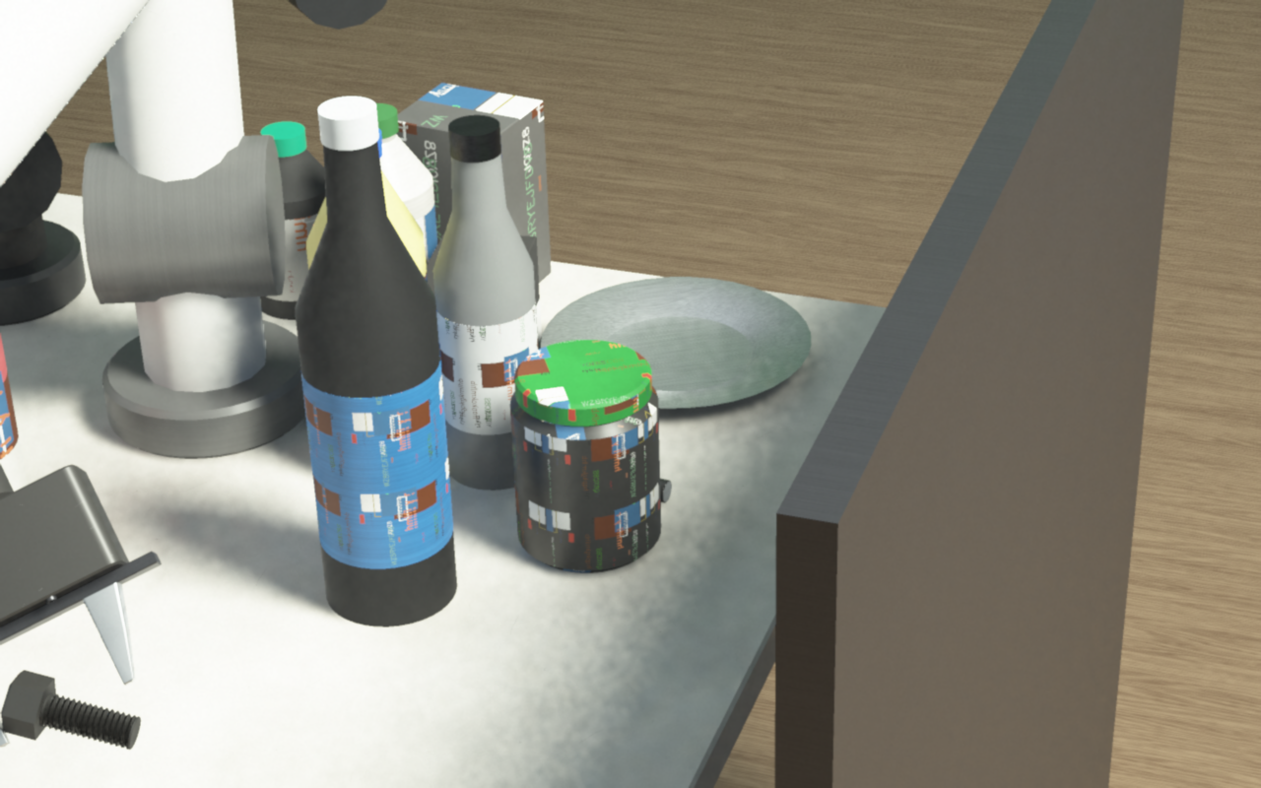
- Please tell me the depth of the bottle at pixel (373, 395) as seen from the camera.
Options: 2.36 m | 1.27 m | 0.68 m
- 1.27 m
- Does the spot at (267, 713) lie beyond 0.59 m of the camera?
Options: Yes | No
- Yes
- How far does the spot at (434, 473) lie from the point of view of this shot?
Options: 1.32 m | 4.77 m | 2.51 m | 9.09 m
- 1.32 m
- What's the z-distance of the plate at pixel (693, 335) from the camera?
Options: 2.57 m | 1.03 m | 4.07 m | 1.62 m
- 1.62 m
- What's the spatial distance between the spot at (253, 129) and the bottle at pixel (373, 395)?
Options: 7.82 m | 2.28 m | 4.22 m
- 2.28 m
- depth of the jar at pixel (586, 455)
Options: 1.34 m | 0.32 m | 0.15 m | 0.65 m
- 1.34 m
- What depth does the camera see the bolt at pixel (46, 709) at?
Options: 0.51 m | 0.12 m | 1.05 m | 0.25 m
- 1.05 m
